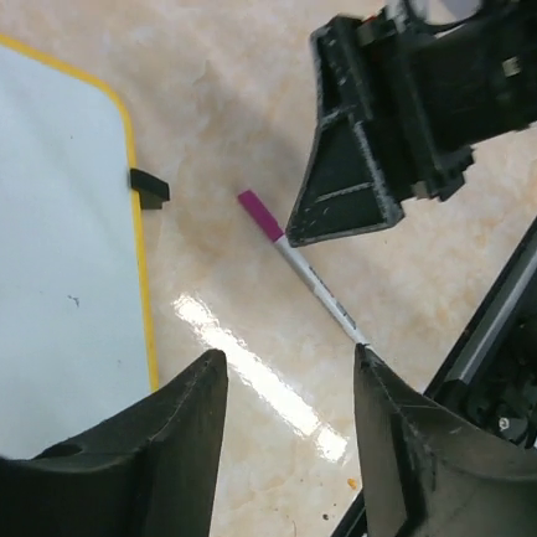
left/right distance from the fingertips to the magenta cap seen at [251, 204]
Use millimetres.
28 millimetres left
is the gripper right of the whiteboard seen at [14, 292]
yep
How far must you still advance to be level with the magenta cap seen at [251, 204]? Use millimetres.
approx. 209 millimetres
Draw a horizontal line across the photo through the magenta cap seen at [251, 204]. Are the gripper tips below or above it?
below
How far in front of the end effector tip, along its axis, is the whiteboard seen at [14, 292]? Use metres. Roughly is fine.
approx. 0.07 metres
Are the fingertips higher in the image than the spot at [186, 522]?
yep
